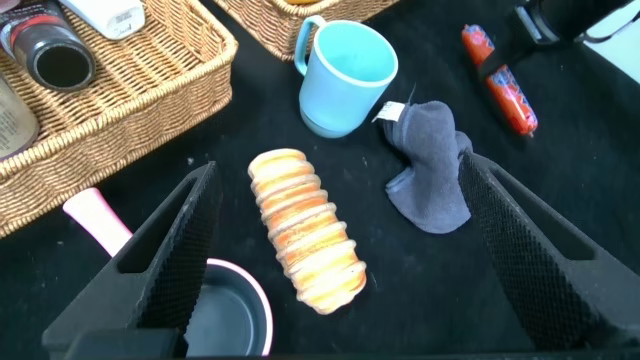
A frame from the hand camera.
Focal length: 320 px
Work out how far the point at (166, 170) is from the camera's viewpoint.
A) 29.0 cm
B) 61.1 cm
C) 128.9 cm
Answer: A
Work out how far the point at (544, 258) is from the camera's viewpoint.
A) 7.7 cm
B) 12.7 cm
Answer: A
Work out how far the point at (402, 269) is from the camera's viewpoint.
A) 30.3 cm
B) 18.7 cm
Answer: A
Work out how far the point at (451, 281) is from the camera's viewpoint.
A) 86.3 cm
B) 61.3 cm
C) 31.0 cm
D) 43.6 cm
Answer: C
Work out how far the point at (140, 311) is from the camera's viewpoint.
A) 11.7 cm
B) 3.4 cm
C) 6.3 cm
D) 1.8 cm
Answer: C
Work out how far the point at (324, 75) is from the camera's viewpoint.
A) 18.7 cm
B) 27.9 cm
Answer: B
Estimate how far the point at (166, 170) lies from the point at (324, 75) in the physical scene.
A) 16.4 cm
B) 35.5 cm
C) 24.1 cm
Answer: A
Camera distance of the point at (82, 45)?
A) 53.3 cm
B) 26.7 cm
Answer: B
